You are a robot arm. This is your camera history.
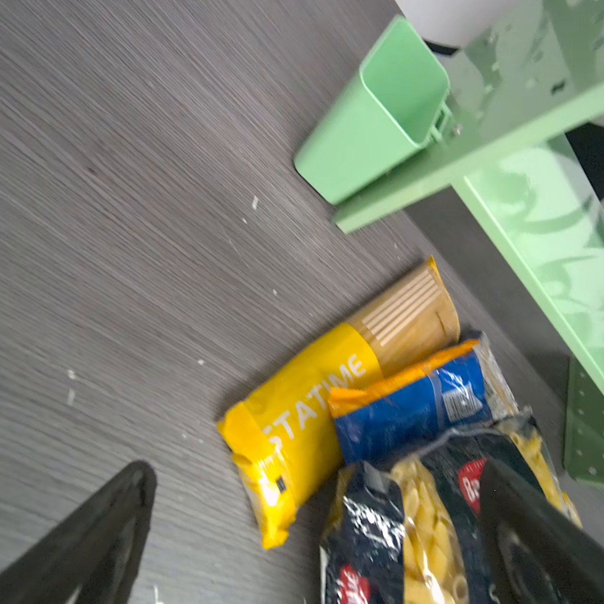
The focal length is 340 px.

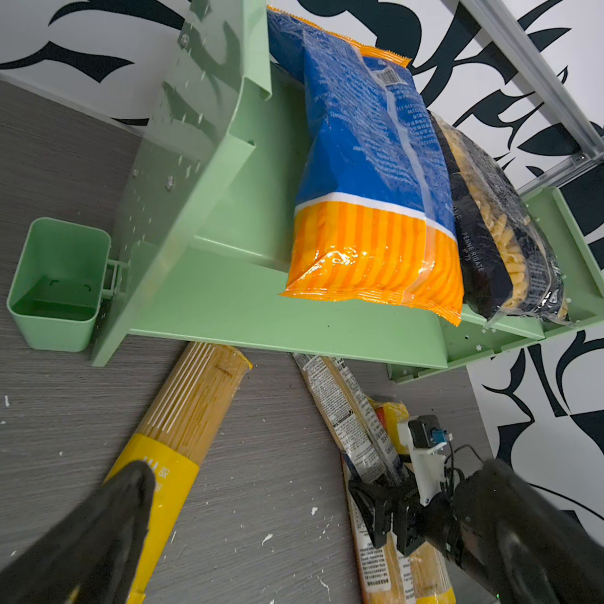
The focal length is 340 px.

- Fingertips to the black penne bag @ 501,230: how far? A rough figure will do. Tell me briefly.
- Around 33 centimeters, I'd say.
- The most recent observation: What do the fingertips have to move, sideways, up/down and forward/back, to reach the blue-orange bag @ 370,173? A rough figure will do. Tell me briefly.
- That's 4 centimeters right, 5 centimeters up and 16 centimeters forward.
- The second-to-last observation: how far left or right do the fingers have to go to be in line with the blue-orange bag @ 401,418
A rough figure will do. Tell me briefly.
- 7 centimeters right, approximately.
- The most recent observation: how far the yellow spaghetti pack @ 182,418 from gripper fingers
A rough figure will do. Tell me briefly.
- 33 centimeters in a straight line.
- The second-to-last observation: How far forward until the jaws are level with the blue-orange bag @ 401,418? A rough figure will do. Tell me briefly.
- 12 centimeters ahead.
